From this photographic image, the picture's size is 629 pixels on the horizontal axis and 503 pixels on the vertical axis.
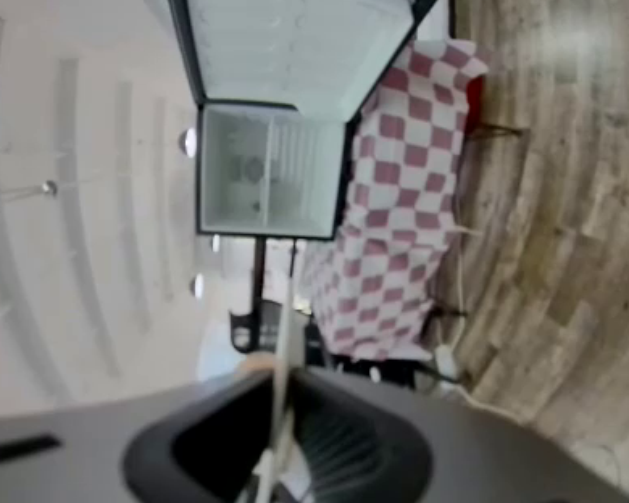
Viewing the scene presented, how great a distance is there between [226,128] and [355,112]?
483 millimetres

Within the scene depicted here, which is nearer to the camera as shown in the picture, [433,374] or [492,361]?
[492,361]

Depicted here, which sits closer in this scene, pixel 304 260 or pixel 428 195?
pixel 428 195

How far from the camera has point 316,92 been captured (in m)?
0.555

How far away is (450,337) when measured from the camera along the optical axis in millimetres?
1214

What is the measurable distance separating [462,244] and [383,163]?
2.739ft

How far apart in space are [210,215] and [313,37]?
570mm

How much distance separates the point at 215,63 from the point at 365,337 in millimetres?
976

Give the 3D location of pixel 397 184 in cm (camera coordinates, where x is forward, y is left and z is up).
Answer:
(69.3, -24.5, 19.4)

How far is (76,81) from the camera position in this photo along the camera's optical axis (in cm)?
183.9

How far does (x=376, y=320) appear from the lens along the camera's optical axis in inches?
34.68

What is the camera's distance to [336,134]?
0.722 m

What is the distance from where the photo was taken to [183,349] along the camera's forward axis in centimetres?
410.5

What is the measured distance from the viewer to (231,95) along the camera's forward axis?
0.531 meters

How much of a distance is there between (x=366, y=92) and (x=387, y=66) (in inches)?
3.19

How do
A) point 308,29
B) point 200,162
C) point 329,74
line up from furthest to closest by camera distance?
point 200,162 → point 329,74 → point 308,29

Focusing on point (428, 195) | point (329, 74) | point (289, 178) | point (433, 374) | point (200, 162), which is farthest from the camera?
point (433, 374)

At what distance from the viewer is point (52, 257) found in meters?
2.027

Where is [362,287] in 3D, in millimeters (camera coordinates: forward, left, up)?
(806, -159, -120)

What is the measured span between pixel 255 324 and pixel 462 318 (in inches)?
43.47

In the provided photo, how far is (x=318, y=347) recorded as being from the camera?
137.6cm

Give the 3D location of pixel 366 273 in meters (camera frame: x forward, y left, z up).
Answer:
(0.788, -0.171, -0.070)

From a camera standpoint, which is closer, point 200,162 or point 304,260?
point 200,162
